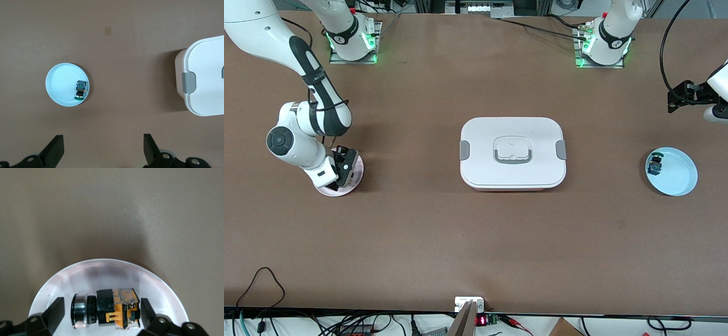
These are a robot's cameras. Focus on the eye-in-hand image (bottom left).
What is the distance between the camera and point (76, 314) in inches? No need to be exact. 5
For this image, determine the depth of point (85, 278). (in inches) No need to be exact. 6
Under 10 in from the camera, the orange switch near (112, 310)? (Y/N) Y
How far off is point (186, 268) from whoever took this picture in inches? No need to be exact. 6
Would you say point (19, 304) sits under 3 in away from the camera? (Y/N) N
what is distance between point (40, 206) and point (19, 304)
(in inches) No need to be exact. 5
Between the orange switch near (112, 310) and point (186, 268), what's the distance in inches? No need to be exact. 4
